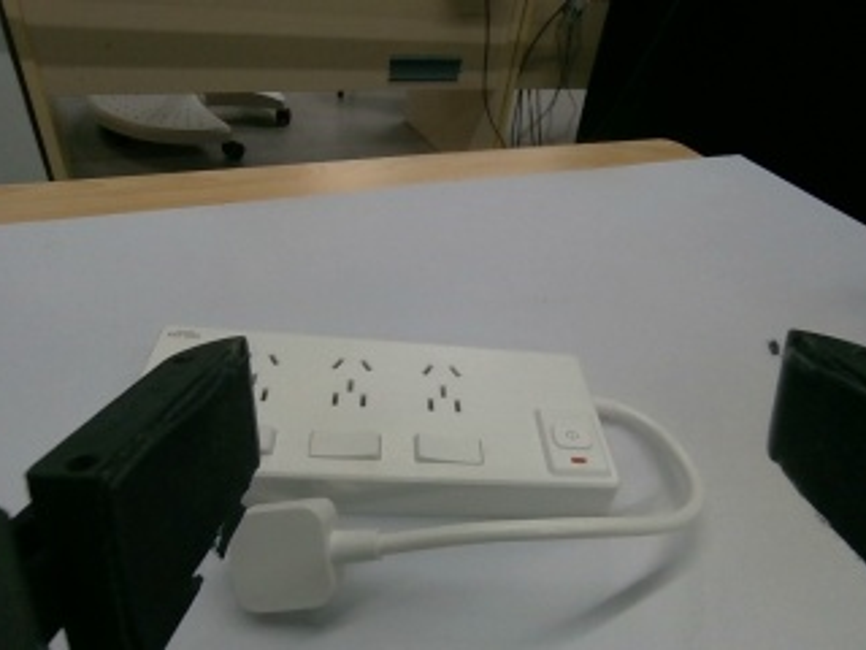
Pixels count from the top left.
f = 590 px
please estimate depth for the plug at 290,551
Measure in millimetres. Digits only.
203
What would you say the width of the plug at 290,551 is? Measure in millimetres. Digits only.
37
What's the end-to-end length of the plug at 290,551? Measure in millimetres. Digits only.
52
